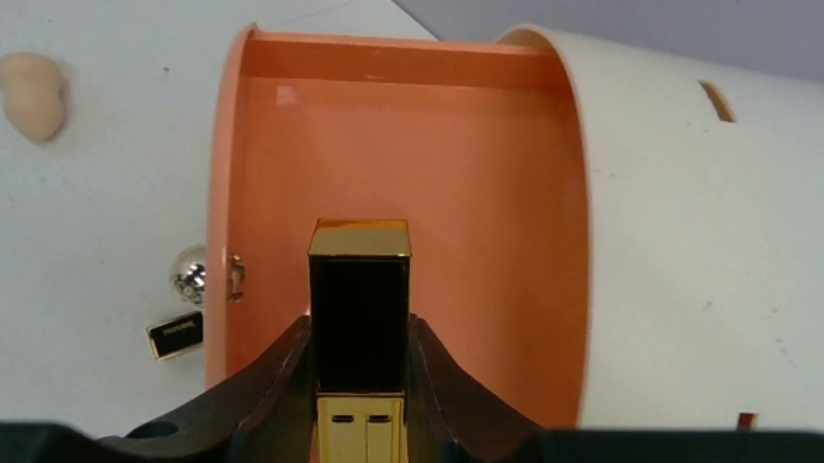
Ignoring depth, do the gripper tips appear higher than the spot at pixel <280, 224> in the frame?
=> No.
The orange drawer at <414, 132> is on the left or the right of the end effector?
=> Right.
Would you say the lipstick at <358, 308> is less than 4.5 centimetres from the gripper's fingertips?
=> Yes.
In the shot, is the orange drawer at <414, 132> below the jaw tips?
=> No.
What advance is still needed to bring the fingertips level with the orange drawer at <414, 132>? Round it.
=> 9 centimetres.
